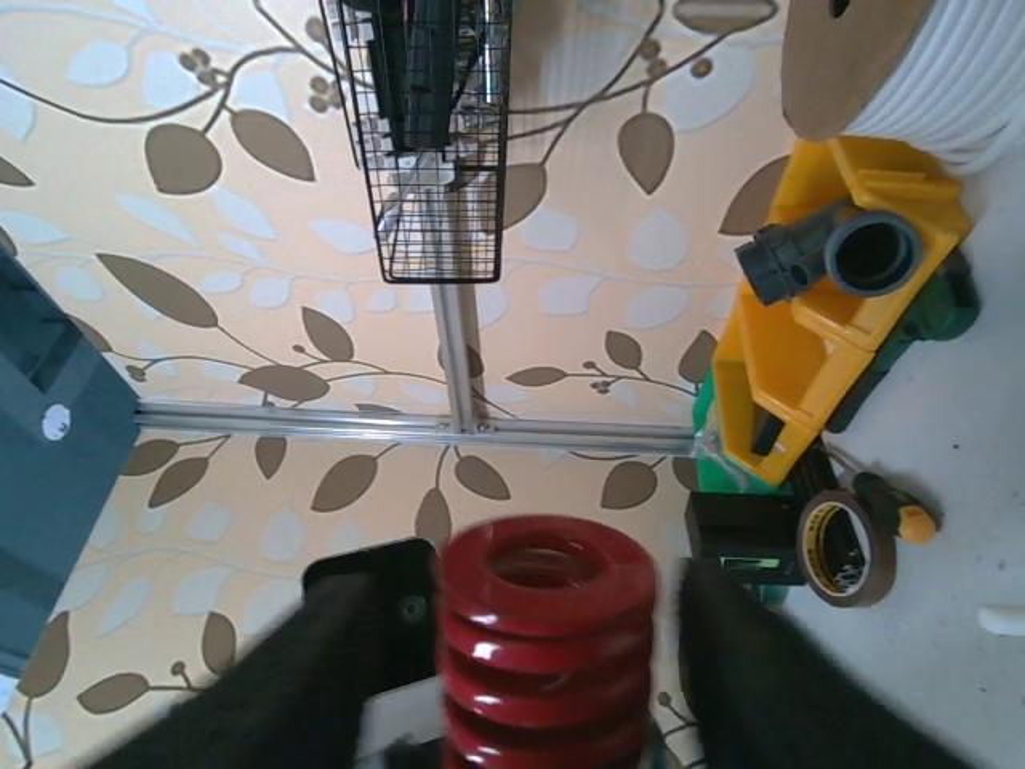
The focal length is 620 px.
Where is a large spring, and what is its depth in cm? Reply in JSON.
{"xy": [546, 604], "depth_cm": 8.2}
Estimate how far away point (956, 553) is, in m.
0.427
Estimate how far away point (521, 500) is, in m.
0.896
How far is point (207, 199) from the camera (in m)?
0.644
